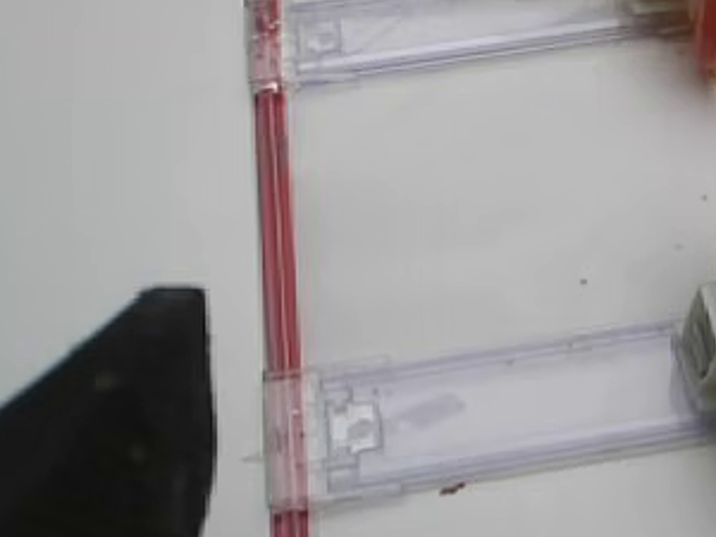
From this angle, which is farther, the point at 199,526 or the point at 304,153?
the point at 304,153

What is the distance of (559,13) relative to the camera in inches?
15.69

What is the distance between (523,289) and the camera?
35.6 cm

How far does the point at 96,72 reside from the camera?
41.1cm

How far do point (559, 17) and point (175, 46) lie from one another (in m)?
0.135

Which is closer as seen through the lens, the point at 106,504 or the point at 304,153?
the point at 106,504

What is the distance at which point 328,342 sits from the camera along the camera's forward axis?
358mm

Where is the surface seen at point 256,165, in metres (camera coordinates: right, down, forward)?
(-0.033, -0.034, 0.387)

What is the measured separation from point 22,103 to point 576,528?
0.230m

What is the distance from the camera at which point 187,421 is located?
0.116 metres

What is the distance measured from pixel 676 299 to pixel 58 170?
203 millimetres

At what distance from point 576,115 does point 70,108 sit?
171 millimetres

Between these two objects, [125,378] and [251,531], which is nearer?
[125,378]

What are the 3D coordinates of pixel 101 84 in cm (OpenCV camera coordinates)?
(-8.8, -6.3, 40.9)

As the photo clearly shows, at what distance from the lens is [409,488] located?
0.336 m

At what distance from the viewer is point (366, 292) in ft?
1.190

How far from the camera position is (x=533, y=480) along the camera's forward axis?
33.2 centimetres

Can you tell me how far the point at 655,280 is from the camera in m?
0.352

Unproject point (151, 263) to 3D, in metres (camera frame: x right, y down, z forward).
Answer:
(-0.064, -0.002, 0.376)

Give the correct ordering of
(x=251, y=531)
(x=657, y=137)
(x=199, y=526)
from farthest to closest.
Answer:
(x=657, y=137)
(x=251, y=531)
(x=199, y=526)

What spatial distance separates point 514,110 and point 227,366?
0.402ft

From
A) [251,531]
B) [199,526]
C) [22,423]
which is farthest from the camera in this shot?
[251,531]

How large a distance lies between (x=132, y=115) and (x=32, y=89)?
38 mm
